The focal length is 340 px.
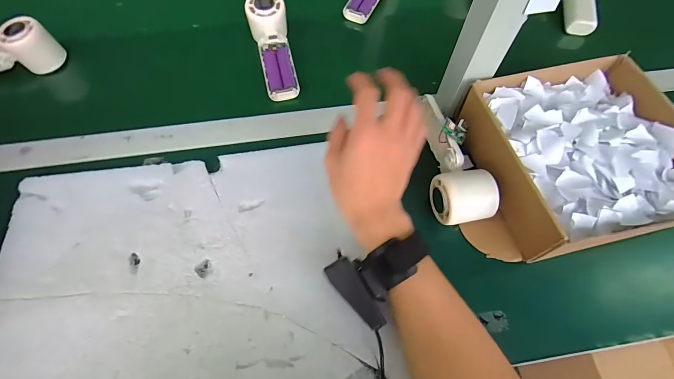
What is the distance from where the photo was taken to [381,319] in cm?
30.6

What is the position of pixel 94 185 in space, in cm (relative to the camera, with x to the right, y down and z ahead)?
(-28.1, -0.4, 39.1)

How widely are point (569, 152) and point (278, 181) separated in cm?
32.6

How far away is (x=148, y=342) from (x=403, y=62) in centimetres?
61.3

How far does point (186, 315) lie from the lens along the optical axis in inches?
13.17

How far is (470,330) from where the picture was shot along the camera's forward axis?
27.6 cm

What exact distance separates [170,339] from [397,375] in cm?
21.7

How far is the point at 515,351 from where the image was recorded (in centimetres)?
34.2

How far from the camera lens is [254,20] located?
48.8cm

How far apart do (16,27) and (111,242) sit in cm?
34.5

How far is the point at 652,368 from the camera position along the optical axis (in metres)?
0.677

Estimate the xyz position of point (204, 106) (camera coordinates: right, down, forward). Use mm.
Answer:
(-226, -142, 574)

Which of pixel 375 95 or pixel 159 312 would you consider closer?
pixel 375 95

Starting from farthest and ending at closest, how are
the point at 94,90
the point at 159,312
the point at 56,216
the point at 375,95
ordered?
the point at 94,90 > the point at 56,216 > the point at 159,312 > the point at 375,95

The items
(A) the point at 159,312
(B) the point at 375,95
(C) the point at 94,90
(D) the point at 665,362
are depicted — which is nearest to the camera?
(B) the point at 375,95

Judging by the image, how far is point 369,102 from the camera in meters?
0.303

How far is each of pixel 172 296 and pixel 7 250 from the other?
0.189 meters

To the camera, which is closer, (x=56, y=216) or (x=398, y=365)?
(x=398, y=365)

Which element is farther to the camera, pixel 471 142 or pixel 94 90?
pixel 94 90

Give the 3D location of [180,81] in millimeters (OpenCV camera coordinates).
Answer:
(-254, -175, 548)

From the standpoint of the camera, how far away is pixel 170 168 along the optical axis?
0.410 meters

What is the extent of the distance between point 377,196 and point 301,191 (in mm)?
132

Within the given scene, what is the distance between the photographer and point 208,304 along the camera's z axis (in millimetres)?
340
